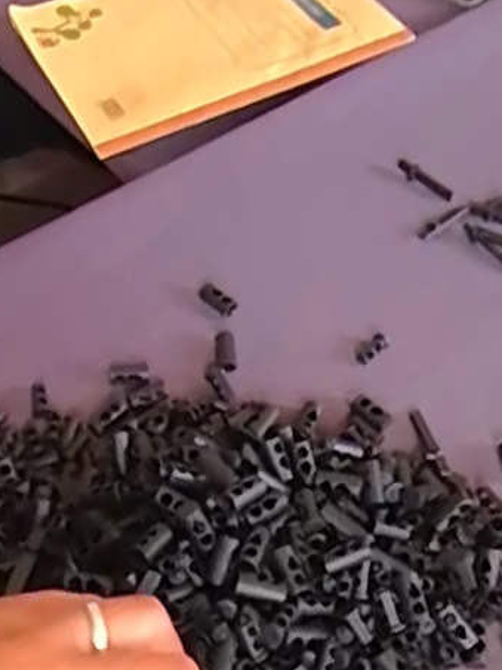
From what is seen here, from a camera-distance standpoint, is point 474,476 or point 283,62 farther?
point 283,62

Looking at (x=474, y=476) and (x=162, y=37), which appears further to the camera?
(x=162, y=37)

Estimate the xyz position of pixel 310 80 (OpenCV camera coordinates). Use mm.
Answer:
(34, -149, 552)

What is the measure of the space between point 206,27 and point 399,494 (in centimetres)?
35.2

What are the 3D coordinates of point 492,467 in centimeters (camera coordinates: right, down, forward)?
(10.4, 5.8, 38.8)

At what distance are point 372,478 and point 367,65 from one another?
0.29 m

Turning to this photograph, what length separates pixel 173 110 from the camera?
53.5cm

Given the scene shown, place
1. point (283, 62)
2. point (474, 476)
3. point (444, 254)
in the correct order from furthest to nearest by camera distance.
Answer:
point (283, 62) → point (444, 254) → point (474, 476)

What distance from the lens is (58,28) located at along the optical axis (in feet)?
1.90

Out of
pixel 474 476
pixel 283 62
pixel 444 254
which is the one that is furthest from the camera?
pixel 283 62

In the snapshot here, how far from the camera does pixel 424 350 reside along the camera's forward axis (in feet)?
1.39

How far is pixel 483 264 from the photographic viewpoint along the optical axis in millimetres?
465

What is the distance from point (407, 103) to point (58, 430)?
0.29 meters

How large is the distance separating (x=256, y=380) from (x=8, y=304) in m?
0.13

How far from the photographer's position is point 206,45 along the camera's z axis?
0.57m

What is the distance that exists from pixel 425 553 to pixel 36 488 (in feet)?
0.51

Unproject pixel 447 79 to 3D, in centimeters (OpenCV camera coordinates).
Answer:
(11.4, -14.7, 55.1)

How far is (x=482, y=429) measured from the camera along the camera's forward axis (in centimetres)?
40.1

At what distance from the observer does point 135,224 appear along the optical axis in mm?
464

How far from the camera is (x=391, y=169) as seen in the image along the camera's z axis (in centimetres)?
49.9

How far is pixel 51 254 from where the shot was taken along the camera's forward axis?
0.45 m

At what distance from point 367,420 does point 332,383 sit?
1.08 inches

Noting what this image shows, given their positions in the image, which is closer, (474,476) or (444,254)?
(474,476)
